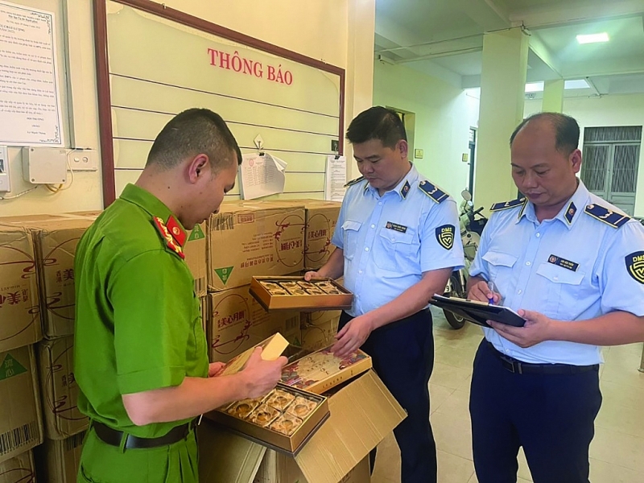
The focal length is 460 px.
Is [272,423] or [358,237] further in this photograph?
[358,237]

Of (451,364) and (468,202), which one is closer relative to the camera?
(451,364)

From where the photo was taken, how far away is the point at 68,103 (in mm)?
1519

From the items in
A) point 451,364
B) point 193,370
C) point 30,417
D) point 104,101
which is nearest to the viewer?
point 193,370

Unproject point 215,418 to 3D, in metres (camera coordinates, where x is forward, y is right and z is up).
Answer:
(1.27, -0.29, -0.48)

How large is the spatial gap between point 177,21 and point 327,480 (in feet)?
5.66

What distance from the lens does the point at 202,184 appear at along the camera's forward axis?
102 cm

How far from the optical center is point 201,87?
1953mm

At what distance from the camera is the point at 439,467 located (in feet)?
7.38

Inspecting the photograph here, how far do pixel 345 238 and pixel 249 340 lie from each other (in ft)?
1.85

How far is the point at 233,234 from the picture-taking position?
164 centimetres

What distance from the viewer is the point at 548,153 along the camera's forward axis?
4.32 feet

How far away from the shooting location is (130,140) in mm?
1722

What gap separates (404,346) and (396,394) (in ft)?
0.61

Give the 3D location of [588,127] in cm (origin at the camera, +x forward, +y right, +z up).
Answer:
(979, 564, 241)

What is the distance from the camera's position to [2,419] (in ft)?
3.74

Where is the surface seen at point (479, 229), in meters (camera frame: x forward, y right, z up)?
(4.52, 1.54, 0.12)

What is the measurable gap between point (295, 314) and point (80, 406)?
102cm

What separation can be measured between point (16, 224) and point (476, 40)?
5.79 metres

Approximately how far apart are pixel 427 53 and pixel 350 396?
5617 mm

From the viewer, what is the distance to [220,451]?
1.27 m

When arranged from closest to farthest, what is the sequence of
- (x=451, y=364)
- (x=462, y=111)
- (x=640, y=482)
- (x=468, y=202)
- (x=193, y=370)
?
(x=193, y=370)
(x=640, y=482)
(x=451, y=364)
(x=468, y=202)
(x=462, y=111)

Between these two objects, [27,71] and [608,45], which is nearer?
[27,71]
